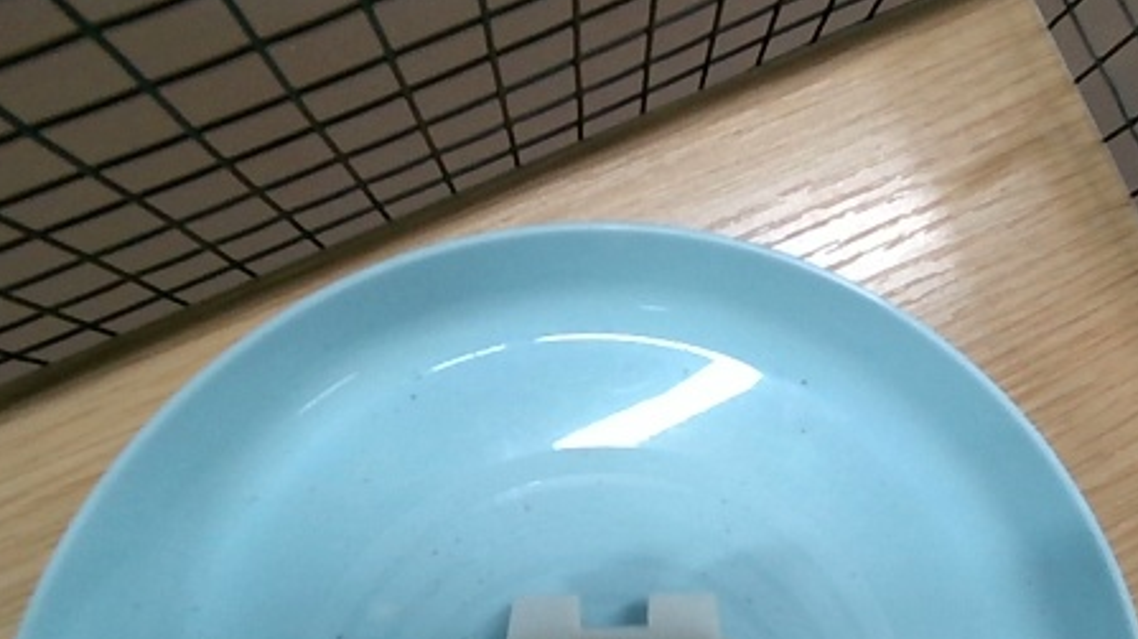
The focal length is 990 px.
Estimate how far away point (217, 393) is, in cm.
15.3
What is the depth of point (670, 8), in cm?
15.8
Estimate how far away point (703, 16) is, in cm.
16.3
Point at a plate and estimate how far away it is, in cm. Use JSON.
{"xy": [614, 416], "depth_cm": 17.8}
